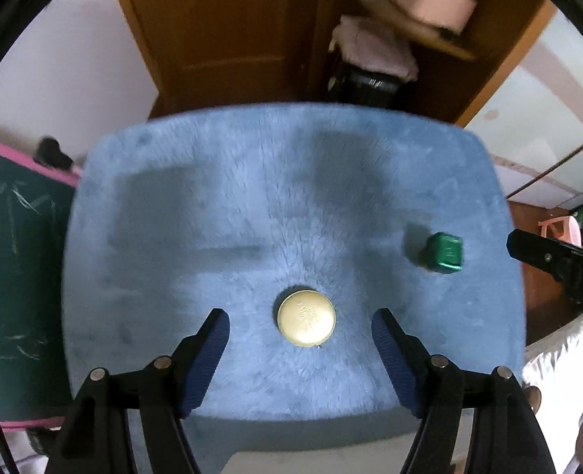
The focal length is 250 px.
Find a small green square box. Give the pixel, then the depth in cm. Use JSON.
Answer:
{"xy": [444, 252], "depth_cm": 21.0}

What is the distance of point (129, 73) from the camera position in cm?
75.2

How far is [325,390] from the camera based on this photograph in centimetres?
20.6

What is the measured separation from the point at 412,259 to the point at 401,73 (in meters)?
0.764

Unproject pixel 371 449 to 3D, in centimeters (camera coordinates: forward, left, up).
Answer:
(18.3, -8.7, -23.3)

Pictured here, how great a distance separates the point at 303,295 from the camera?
0.719 feet

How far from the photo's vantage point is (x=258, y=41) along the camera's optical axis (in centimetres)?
86.4

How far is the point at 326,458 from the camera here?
18.1cm

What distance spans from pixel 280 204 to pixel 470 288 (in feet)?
0.823

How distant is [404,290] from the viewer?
236mm

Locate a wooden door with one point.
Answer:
(226, 43)

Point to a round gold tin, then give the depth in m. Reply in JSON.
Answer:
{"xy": [306, 317], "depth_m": 0.214}

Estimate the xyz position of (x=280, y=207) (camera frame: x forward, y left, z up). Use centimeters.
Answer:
(25.7, 1.1, 3.1)

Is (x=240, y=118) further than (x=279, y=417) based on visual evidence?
Yes

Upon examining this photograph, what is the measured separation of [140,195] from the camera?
258 mm

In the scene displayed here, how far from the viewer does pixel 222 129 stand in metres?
0.285

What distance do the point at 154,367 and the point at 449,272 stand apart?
26.7cm

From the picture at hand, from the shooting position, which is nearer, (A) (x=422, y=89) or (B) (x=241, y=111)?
(B) (x=241, y=111)

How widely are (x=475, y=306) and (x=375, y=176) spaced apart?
0.205 metres

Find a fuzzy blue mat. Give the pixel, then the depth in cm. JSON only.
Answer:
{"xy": [218, 206], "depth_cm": 25.6}

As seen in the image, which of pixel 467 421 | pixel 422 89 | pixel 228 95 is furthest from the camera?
pixel 228 95
